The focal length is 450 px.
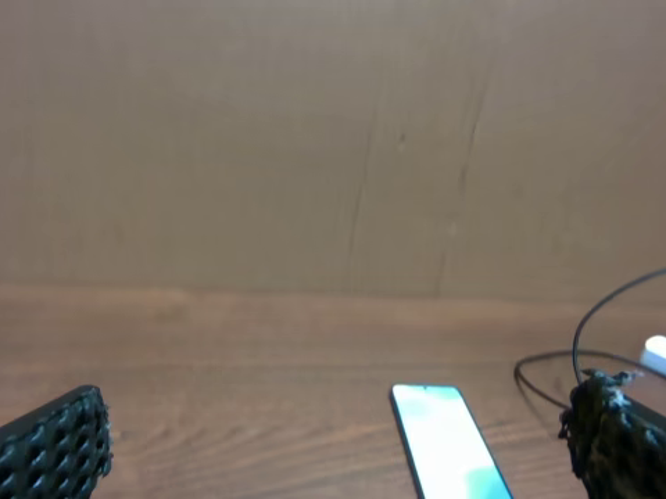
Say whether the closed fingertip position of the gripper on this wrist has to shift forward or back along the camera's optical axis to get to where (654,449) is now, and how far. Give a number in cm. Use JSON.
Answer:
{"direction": "back", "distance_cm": 2.2}

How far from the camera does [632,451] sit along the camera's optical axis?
77 mm

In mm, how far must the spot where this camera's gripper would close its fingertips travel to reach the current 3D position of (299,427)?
344

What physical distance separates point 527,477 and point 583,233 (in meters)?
0.45

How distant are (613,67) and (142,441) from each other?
0.72 metres

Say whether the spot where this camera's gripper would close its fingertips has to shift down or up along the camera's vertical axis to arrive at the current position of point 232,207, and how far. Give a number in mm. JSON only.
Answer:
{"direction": "up", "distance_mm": 89}

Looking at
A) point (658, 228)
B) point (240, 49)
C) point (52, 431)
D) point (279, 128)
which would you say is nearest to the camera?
point (52, 431)

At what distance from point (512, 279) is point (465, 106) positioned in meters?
0.29

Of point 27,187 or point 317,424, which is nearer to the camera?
point 317,424

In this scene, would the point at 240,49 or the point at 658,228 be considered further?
the point at 658,228

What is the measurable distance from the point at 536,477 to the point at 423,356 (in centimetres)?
17.8

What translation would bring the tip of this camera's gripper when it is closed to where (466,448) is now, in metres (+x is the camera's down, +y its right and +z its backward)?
(0.145, 0.123, -0.309)

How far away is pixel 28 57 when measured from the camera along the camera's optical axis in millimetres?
485

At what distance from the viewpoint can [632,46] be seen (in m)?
0.61

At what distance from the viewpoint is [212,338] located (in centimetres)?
52.2

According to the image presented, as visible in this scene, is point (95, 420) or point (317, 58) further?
point (317, 58)

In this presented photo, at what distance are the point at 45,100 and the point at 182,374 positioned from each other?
34.8 cm

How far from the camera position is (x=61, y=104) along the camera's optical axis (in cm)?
50.8

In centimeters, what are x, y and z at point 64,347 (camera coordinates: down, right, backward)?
(10.4, -28.5, -47.1)

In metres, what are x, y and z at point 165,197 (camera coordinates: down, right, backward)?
(-0.066, -0.212, -0.568)

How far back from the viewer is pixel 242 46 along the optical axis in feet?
1.71

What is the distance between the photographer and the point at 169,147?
1.795ft

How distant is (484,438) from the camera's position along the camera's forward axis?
0.43m

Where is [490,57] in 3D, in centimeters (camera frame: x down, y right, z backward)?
(-24.7, 20.2, -58.0)

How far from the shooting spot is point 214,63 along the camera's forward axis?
1.711 feet

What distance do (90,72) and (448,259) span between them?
1.732ft

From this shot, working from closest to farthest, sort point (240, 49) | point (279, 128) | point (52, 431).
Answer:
point (52, 431) → point (240, 49) → point (279, 128)
